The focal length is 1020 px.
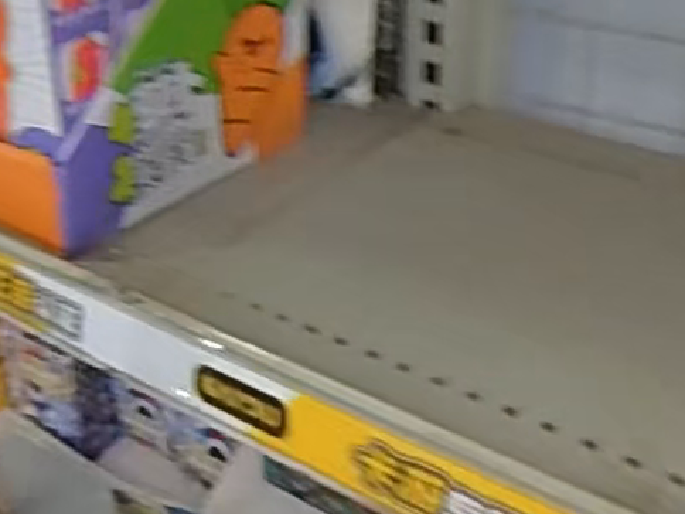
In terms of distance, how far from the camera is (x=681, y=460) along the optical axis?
0.370 meters

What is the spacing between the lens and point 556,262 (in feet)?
1.566

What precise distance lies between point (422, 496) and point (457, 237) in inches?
6.28

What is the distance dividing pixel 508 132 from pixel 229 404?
10.53 inches

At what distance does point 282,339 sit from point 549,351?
105 millimetres

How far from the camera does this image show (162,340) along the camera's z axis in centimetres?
41.9

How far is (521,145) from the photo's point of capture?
57.6cm

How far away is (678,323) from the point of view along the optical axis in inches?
17.28

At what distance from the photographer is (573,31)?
24.84 inches

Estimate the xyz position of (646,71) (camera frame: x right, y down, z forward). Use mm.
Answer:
(178, -111, 631)

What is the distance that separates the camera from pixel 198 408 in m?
0.421

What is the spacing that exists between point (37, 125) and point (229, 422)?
162 mm

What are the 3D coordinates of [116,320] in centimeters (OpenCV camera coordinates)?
(-9.7, 2.8, 43.4)

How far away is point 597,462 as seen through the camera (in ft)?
1.199

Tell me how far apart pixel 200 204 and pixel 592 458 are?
9.12 inches

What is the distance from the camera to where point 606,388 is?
0.404m

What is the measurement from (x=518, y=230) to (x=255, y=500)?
0.266 m

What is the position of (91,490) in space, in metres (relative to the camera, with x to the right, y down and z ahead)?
(-0.207, 0.192, 0.843)
